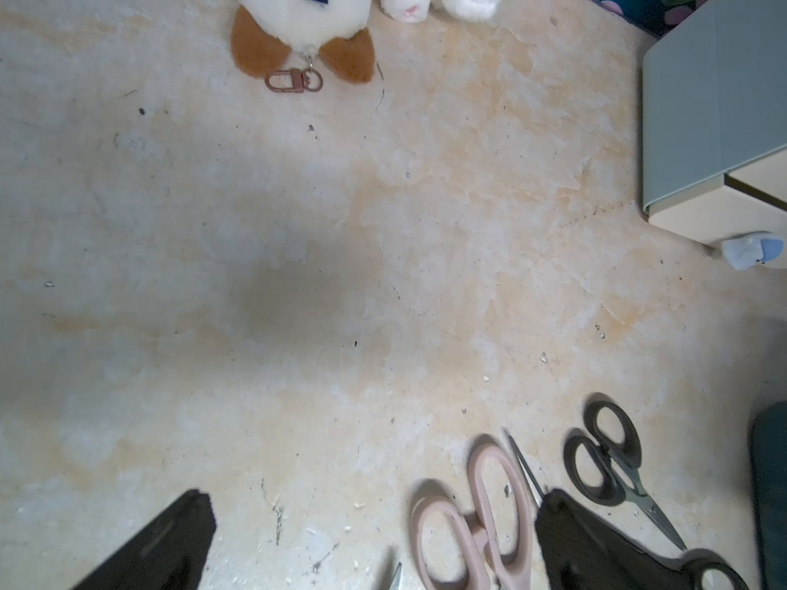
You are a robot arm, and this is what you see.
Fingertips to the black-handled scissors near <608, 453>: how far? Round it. About 0.20 meters from the black-handled scissors near <608, 453>.
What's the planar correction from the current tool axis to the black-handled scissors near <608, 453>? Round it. The gripper should go 0.15 meters to the right and 0.09 meters down.
